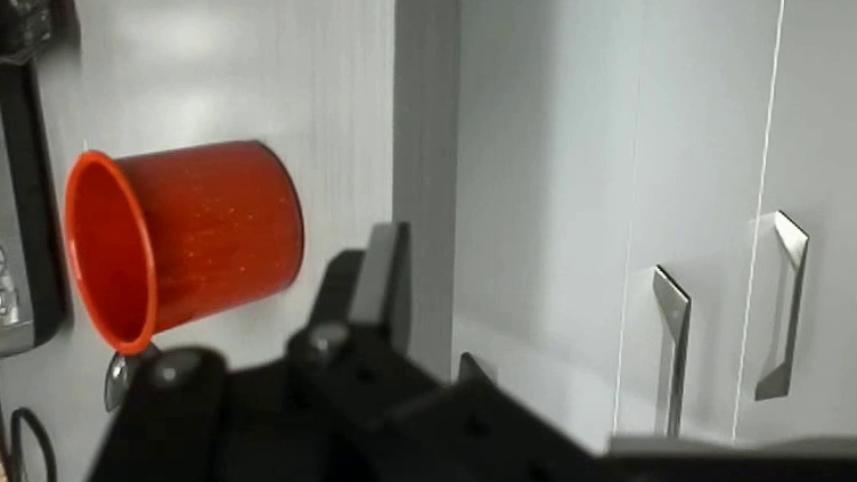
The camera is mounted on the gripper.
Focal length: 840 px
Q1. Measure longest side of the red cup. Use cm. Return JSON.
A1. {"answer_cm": 11.1}

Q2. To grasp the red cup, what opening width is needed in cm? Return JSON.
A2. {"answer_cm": 7.6}

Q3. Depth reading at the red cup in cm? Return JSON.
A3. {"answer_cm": 36.5}

